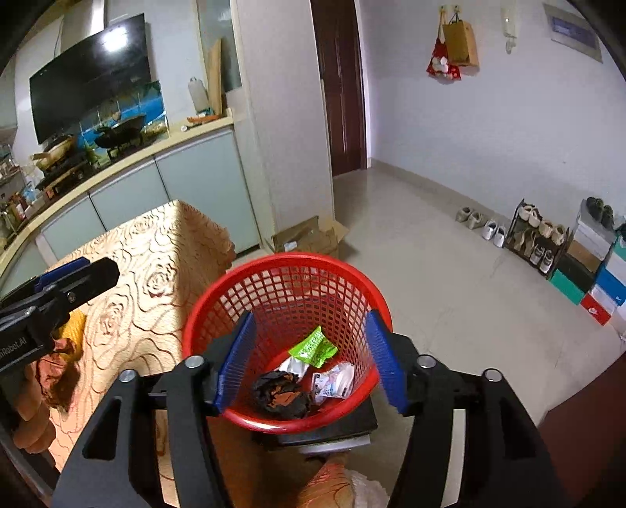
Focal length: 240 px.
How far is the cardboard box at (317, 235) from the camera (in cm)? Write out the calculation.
Physical span ≈ 28.7 cm
Opposite edges: (279, 232), (343, 238)
Span in pixels = √((343 - 279)² + (238 - 232)²) = 64 px
Distance = focal length · physical span / span in pixels = 240 · 28.7 / 64 = 107.6 cm
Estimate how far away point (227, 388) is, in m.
0.071
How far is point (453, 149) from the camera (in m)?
1.426
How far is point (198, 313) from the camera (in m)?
0.236
